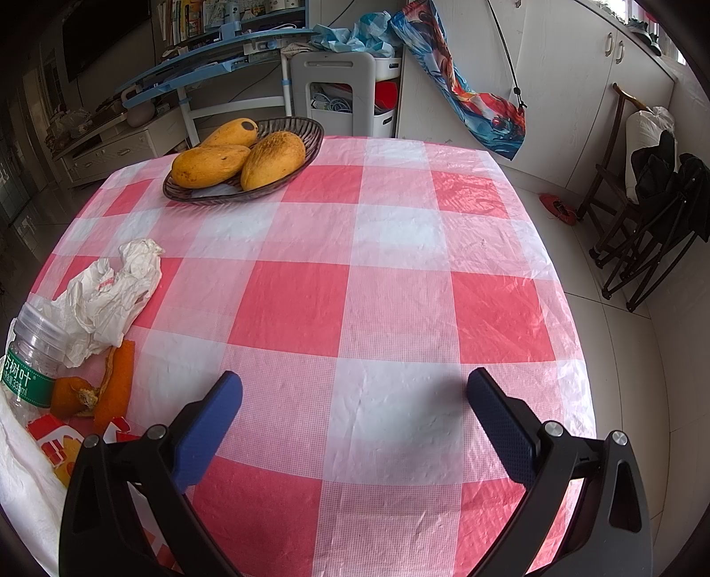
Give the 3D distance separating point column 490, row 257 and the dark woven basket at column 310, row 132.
about 18.6 cm
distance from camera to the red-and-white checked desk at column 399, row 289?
about 14.0 cm
